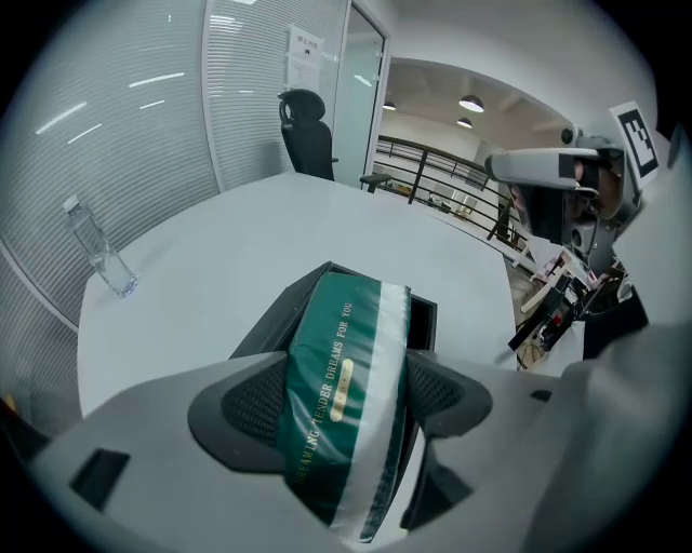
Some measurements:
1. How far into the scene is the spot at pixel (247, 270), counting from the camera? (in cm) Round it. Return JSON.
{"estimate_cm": 28}
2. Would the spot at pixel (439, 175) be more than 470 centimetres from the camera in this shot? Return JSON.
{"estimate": false}
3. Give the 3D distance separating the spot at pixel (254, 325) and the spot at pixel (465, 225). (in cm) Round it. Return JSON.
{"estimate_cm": 312}
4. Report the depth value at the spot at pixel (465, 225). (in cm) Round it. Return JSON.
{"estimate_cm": 227}
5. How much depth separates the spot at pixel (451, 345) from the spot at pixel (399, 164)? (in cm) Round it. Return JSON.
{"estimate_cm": 261}
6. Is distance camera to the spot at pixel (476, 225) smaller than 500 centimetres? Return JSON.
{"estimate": true}
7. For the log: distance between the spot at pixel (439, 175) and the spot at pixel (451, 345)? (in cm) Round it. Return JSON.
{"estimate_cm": 379}
